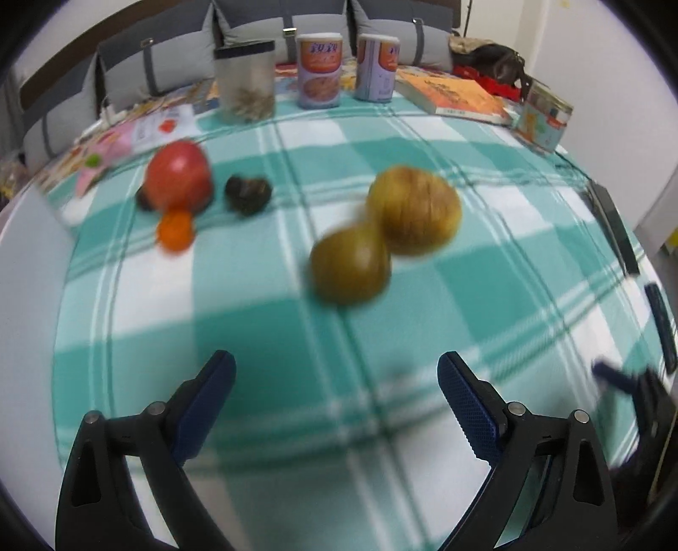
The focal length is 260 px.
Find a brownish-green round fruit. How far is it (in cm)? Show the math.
Position in the image: (349, 261)
Edge pixels: (311, 274), (390, 256)
Span in pixels = √((390 - 311)² + (274 - 256)²) = 81 px
Real span ≈ 4.4 cm
Depth = focal length × real span / span in pixels = 260 × 4.4 / 81 = 14.1 cm
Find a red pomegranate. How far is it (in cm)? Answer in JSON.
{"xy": [177, 180], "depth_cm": 16.2}
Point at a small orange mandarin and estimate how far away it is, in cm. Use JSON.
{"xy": [175, 234], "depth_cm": 16.6}
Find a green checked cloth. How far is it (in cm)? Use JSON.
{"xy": [337, 442], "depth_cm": 11.9}
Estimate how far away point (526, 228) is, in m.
0.210
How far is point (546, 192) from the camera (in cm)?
25.3
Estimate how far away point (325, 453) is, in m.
0.115
